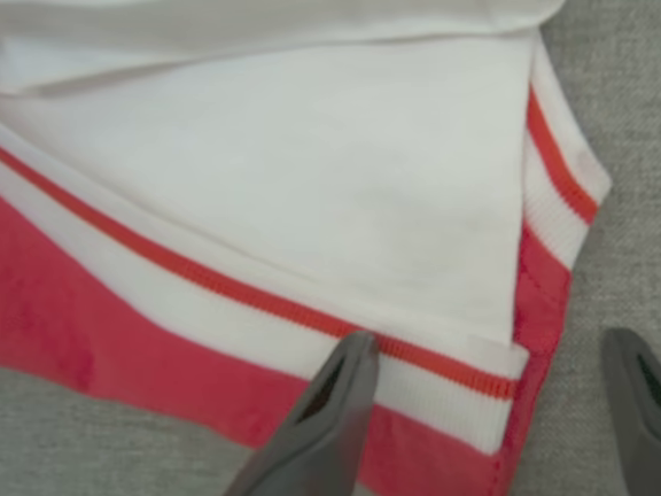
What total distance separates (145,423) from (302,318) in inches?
1.73

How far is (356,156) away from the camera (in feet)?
0.35

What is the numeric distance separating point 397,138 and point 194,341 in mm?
55

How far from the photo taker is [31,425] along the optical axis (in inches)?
5.36

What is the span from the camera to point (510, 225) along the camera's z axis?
3.71 inches

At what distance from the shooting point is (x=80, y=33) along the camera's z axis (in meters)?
0.13

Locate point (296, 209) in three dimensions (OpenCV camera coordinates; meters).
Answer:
(-0.006, -0.007, 0.111)

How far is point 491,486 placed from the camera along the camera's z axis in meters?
0.09

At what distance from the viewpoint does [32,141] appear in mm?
133

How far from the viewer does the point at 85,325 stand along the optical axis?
0.13 metres

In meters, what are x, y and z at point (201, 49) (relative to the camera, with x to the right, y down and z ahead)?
(-0.024, -0.038, 0.120)

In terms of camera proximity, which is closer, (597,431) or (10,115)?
(597,431)

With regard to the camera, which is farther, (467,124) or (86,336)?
(86,336)

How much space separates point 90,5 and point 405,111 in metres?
0.06

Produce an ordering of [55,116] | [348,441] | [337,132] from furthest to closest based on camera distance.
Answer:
[55,116] → [337,132] → [348,441]

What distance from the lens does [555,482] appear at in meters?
0.09

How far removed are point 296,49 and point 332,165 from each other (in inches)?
0.92

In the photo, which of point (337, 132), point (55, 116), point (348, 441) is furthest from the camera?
point (55, 116)

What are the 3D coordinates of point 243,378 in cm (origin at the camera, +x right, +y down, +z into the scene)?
(-1.6, 2.5, 11.1)

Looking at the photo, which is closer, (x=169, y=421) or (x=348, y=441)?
(x=348, y=441)

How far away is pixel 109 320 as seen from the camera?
0.407 feet

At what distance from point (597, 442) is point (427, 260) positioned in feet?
0.15

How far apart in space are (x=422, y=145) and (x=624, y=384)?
0.05 metres
